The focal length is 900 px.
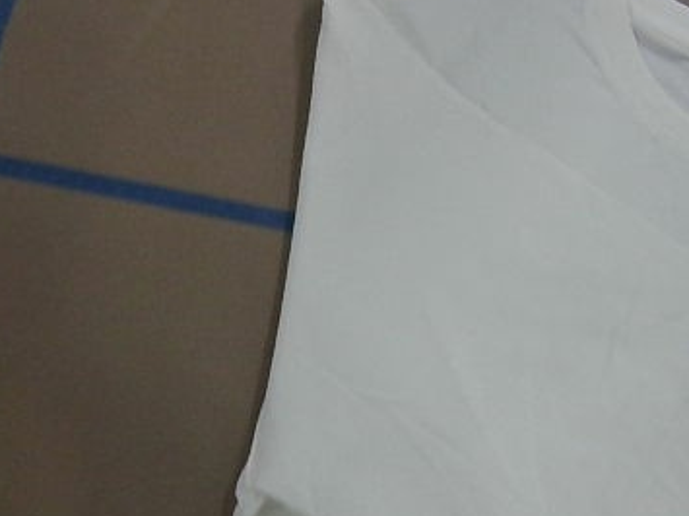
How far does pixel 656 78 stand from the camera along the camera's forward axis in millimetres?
493

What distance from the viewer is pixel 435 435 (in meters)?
0.40

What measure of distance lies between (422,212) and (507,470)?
0.13m

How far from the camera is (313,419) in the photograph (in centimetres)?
39.8

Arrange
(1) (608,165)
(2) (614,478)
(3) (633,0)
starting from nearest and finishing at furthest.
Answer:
(2) (614,478) < (1) (608,165) < (3) (633,0)

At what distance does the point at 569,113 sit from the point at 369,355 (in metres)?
0.18

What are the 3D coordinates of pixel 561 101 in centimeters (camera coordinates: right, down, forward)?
(11.7, -8.4, 47.9)

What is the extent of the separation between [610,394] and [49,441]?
0.25 metres

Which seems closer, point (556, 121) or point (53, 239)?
point (53, 239)

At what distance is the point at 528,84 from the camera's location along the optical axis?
480 millimetres

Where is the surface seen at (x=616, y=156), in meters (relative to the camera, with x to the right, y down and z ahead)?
(0.144, -0.054, 0.469)

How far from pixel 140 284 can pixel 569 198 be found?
215 mm

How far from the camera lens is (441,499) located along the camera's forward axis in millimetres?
393

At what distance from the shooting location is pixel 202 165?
17.22 inches

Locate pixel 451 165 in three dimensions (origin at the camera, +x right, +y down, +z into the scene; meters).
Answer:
(0.054, -0.047, 0.455)

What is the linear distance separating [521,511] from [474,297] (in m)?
0.10

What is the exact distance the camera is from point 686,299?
441mm

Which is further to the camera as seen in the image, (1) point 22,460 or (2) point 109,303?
(2) point 109,303

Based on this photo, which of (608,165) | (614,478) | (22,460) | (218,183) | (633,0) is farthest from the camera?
(633,0)

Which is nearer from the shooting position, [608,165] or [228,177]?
[228,177]

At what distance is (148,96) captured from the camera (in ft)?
1.47

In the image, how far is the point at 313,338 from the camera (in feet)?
1.35

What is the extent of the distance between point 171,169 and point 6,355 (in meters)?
0.11
